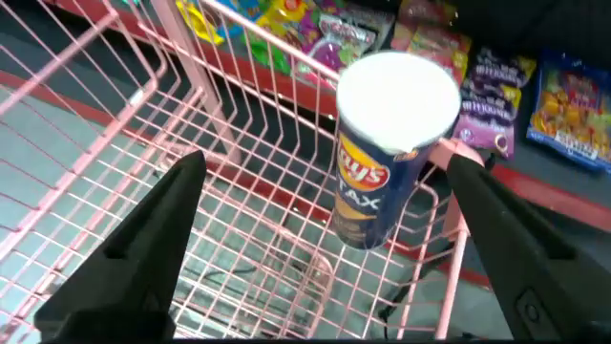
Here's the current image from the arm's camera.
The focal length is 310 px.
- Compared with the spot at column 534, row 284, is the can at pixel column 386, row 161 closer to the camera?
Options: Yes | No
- No
